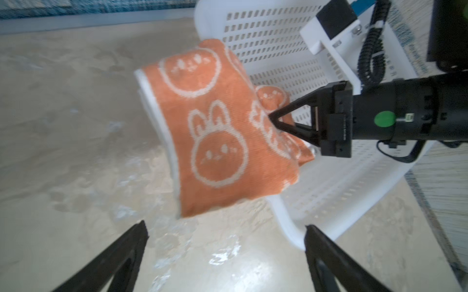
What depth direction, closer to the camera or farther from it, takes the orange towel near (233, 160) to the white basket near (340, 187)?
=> farther
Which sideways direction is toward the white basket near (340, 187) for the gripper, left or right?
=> right
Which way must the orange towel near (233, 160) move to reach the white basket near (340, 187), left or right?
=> right
